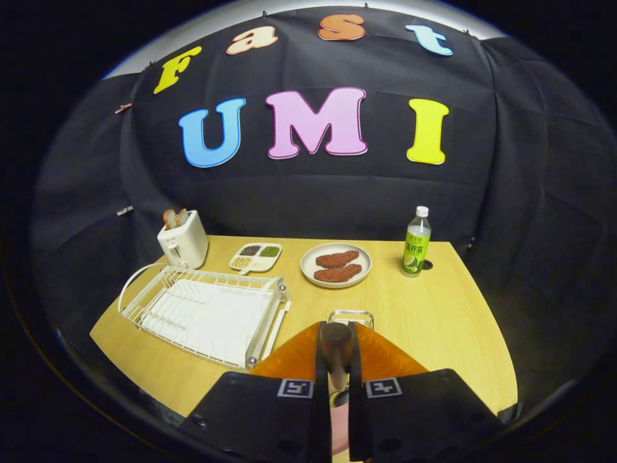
Which of the spot at column 349, row 143 or the spot at column 301, row 344 is the shorter distance from the camera?
[a] the spot at column 301, row 344
[b] the spot at column 349, row 143

[a]

What distance separates the green drink bottle at column 416, row 242 from the camera?
[a] 169 millimetres
[b] 103 millimetres
[c] 455 millimetres
[d] 278 millimetres

[c]

If you measured from the camera, how much farther would the spot at column 258, row 185 be than the white toaster at column 182, row 239?
[a] 52 millimetres
[b] 103 millimetres
[c] 400 millimetres
[d] 202 millimetres

[d]

If I drew a straight line from the green drink bottle at column 416, row 242 to the spot at column 258, row 185, how long would it be?
[a] 838 millimetres
[b] 417 millimetres
[c] 294 millimetres
[d] 591 millimetres

[d]

please estimate depth for the orange plate at column 395, row 363
[a] 39 millimetres
[b] 76 millimetres
[c] 149 millimetres

[b]

Distance of the spot at column 402, row 226 from the lens?
[a] 532 millimetres
[b] 770 millimetres

[b]

Find the real distance, not the image one, between the white toaster at column 182, row 239 and the spot at column 490, row 265.
[a] 766 millimetres
[b] 1188 millimetres

[b]

Q: distance between the spot at column 301, row 344 and the orange plate at column 395, row 363?
[a] 27 millimetres
[b] 55 millimetres

[b]

